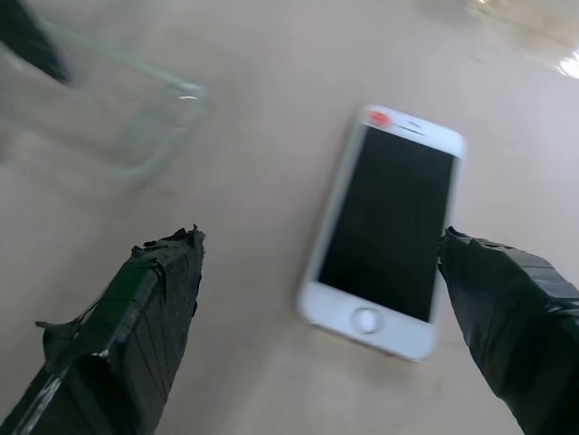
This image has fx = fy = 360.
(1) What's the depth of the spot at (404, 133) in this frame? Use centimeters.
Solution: 17.6 centimeters
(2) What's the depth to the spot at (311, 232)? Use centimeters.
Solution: 14.6 centimeters
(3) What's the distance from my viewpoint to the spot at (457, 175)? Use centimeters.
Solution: 16.7 centimeters
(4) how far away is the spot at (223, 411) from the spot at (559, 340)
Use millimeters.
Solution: 90 millimeters
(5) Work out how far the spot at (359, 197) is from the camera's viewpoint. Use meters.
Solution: 0.157 meters
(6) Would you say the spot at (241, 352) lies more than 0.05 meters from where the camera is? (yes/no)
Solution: yes
